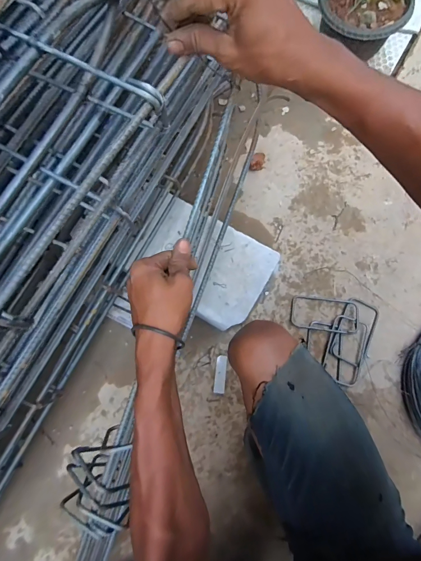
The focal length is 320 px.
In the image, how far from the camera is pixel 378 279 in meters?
0.73

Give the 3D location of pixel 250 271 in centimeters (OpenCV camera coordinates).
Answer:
(8.3, -1.8, 65.9)

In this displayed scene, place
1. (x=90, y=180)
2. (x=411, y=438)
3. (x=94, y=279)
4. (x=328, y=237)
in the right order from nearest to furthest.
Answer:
(x=90, y=180), (x=94, y=279), (x=411, y=438), (x=328, y=237)

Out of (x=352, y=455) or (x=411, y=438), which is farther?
(x=411, y=438)

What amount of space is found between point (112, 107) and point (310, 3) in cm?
92.2

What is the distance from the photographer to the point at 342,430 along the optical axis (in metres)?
0.39

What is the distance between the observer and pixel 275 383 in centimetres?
39.4

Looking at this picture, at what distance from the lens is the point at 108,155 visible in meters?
0.28

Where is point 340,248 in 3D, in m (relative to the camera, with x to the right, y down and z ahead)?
(0.310, -0.077, 0.756)

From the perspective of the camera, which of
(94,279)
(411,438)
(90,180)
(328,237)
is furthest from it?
(328,237)

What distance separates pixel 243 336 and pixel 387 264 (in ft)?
1.60

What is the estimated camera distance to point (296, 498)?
1.350 feet

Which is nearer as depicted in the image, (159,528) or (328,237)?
(159,528)

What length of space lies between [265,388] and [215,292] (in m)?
0.28

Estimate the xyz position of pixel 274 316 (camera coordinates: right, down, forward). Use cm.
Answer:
(14.4, 8.2, 71.5)

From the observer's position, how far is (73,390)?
2.176 ft

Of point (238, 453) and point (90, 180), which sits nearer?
point (90, 180)

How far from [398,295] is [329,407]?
444 mm

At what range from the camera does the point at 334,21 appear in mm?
736

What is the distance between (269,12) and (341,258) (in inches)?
23.32

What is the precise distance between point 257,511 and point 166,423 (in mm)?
470

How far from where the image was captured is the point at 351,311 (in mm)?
707

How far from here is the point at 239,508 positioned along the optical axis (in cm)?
61.9
